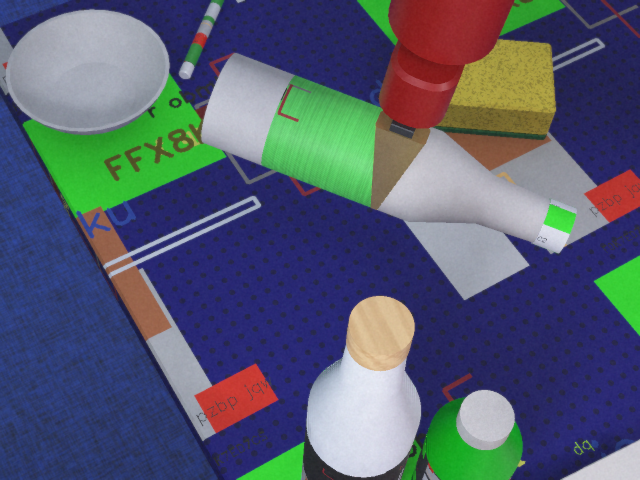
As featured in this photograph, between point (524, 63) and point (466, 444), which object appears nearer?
point (466, 444)

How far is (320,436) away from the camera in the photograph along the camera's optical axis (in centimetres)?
53.1

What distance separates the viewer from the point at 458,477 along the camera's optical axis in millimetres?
577

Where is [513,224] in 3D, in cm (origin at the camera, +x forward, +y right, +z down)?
(62.4, 11.7, -0.9)

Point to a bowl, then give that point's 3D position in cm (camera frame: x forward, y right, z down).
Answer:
[87,71], at (83.3, -18.9, -13.7)

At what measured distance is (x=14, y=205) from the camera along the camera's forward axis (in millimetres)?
1709

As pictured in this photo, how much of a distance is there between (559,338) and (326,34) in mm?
328

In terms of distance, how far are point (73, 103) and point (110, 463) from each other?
31.45 inches

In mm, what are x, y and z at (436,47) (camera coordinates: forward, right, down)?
(510, 58, -95)

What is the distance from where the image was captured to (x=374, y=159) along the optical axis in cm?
57.5

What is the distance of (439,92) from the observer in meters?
0.517

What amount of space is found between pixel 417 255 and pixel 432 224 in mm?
31

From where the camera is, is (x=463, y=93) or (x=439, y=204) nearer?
(x=439, y=204)

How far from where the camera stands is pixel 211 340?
2.340 feet

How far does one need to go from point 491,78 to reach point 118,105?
0.969 ft

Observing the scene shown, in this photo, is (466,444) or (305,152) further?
(305,152)

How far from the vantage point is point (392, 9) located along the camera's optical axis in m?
0.521

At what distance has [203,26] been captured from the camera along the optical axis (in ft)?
2.814
